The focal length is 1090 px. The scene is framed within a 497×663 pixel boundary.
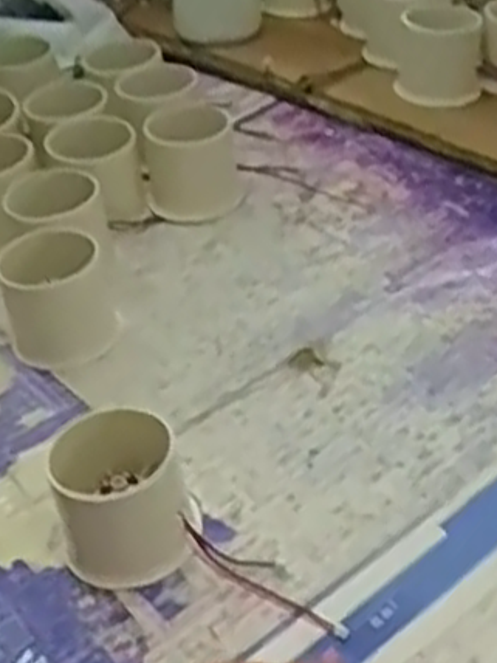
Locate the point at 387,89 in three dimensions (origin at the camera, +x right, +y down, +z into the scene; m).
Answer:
(0.096, -0.166, 0.741)

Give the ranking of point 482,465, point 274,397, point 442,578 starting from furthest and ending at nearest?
point 274,397 → point 482,465 → point 442,578

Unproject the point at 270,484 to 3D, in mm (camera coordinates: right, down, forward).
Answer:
(10, 66, 474)

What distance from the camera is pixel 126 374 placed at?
54.5 centimetres

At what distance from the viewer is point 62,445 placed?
441mm

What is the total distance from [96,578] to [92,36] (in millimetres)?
484

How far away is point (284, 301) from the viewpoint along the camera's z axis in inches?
22.77

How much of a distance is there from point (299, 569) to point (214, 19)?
0.49 meters

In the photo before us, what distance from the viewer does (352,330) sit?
1.773ft

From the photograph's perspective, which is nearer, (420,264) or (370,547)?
(370,547)

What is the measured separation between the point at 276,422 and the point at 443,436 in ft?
0.26

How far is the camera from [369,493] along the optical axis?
1.513 ft

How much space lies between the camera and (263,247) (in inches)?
24.27

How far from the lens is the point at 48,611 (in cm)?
43.5

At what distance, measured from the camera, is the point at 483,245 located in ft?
1.95

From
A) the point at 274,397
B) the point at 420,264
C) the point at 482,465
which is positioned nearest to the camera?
the point at 482,465

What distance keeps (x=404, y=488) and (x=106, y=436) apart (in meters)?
0.13

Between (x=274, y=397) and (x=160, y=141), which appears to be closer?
(x=274, y=397)

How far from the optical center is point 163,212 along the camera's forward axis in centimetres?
65.0

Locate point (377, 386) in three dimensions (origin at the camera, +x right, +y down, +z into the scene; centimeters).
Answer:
(6.1, 2.6, 51.2)

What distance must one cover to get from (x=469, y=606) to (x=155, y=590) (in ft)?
0.40

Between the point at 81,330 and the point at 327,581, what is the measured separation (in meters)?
0.21
